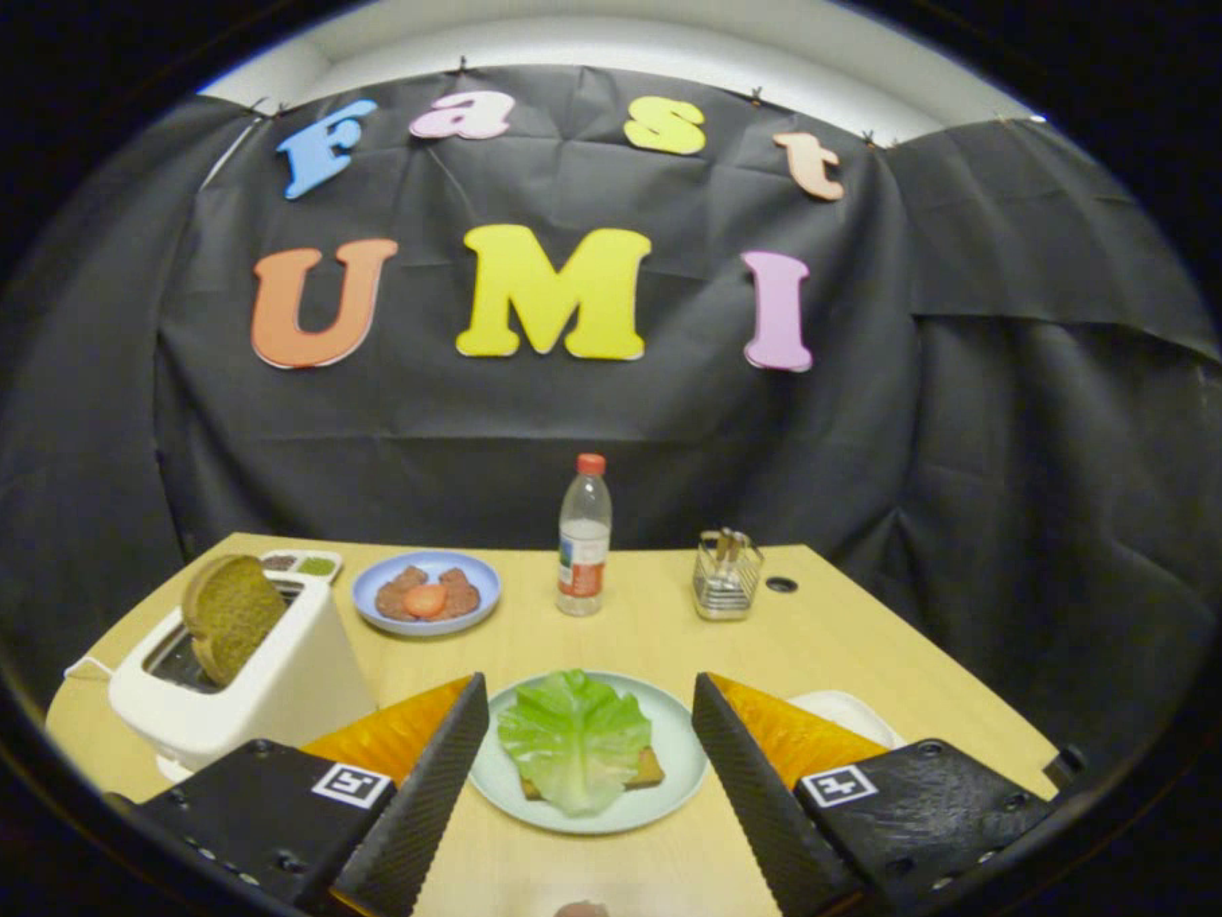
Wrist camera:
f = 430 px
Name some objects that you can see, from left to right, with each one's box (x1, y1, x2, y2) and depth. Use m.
1. orange letter: [252, 238, 397, 369], 0.613 m
2. blue plate: [351, 549, 501, 637], 0.569 m
3. tomato slice: [402, 583, 447, 619], 0.481 m
4. brown meat piece: [433, 568, 480, 621], 0.511 m
5. yellow letter: [455, 225, 651, 360], 0.740 m
6. white plate: [470, 671, 708, 835], 0.301 m
7. green lettuce leaf: [498, 669, 651, 816], 0.302 m
8. plastic bottle: [557, 454, 612, 617], 0.498 m
9. white plate: [789, 689, 907, 750], 0.342 m

